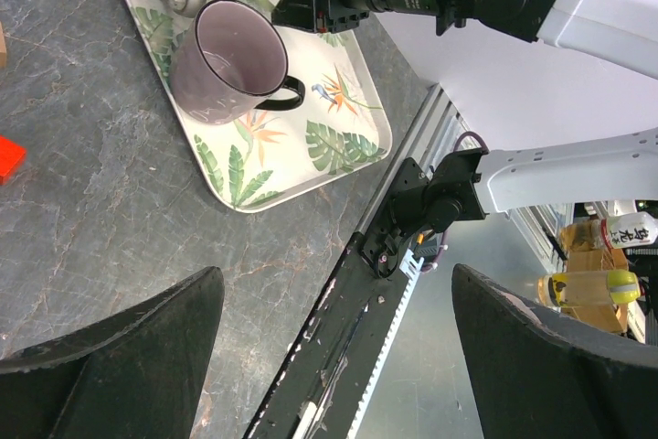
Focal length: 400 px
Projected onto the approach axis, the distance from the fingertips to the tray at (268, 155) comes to 26 centimeters.
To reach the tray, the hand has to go left.
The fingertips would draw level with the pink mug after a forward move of 31 centimeters.
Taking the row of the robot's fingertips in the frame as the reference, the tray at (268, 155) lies above it.
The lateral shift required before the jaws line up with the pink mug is 11 centimeters to the left.
